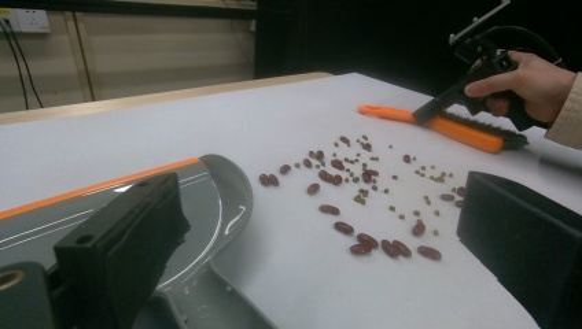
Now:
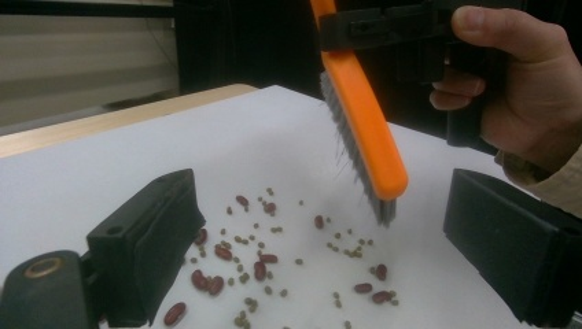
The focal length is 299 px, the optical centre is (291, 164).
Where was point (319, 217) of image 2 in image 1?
[407, 155]
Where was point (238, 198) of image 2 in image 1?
[341, 137]
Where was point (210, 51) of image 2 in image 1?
[284, 50]
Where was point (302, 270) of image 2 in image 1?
[398, 182]
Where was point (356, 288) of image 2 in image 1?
[441, 197]
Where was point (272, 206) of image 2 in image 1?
[368, 145]
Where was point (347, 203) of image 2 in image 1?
[429, 151]
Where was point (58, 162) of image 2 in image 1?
[206, 106]
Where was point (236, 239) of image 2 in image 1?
[345, 159]
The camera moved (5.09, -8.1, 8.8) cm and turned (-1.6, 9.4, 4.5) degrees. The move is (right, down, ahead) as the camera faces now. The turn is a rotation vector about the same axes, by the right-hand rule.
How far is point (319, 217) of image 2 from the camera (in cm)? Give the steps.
Same point in image 1: (407, 155)
Lens distortion: small
With the camera's turn undone = (407, 155) rotated by (1.6, -9.4, -4.5) degrees = (352, 140)
Parallax in y = 140 - 217 = -77 px
Pixels from centre = 140 - 164 = -24 px
Depth = (focal length * move down - pixels from centre * move ahead) / parallax = (299 * (-8.1) - (-24) * 8.8) / (-77) = (-2421.9 - (-211.2)) / (-77) = -2210.7 / (-77) = 28.7 cm
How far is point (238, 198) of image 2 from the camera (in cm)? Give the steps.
Same point in image 1: (341, 137)
Lens distortion: small
With the camera's turn undone = (341, 137) rotated by (1.6, -9.4, -4.5) degrees = (289, 127)
Parallax in y = 127 - 198 = -71 px
Pixels from centre = 127 - 164 = -37 px
Depth = (focal length * move down - pixels from centre * move ahead) / parallax = (299 * (-8.1) - (-37) * 8.8) / (-71) = (-2421.9 - (-325.6)) / (-71) = -2096.3 / (-71) = 29.5 cm
